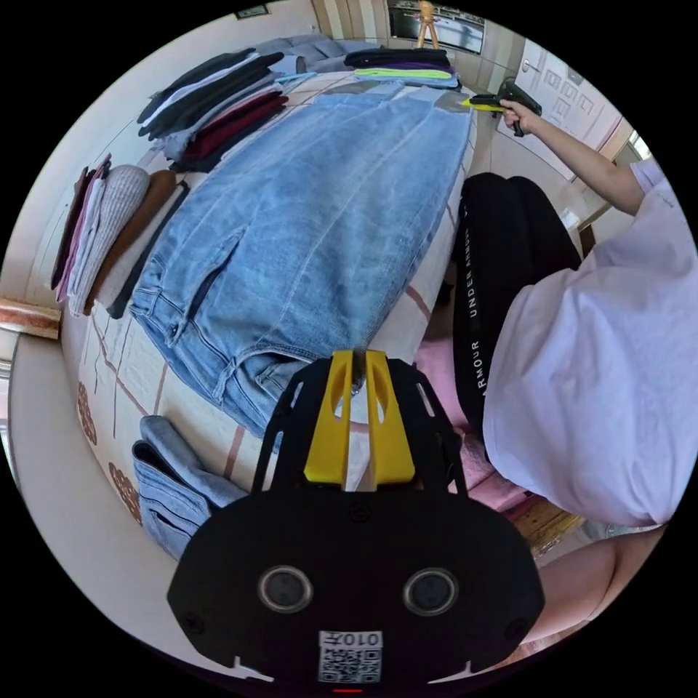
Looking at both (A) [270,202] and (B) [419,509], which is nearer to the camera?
(B) [419,509]

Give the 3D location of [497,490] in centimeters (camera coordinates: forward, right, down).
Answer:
(29.3, 29.7, 27.2)

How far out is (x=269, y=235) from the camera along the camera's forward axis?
0.253 meters

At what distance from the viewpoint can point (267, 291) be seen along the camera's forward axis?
0.829 feet

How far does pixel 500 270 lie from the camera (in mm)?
291

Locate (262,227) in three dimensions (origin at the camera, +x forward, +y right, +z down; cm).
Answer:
(25.8, -13.5, -19.5)

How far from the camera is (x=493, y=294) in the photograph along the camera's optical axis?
29.8cm

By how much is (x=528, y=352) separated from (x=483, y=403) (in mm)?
120

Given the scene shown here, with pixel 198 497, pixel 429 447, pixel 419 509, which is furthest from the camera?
pixel 198 497

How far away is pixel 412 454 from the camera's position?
0.068 meters

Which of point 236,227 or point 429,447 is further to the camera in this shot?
point 236,227

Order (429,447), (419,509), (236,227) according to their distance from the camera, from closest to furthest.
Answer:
(419,509) → (429,447) → (236,227)

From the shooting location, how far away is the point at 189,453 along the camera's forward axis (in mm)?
239

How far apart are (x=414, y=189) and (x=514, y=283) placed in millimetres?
236

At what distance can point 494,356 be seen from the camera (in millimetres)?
283

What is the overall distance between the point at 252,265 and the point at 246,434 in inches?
9.42

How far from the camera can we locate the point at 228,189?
0.296m

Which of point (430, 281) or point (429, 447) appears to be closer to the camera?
point (429, 447)

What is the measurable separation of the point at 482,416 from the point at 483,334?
143 millimetres

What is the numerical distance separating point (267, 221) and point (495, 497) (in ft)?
2.108

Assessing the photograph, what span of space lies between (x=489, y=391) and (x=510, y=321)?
117mm

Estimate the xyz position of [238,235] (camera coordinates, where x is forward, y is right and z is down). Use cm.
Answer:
(27.0, -18.5, -19.6)

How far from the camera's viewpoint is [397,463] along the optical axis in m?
0.065
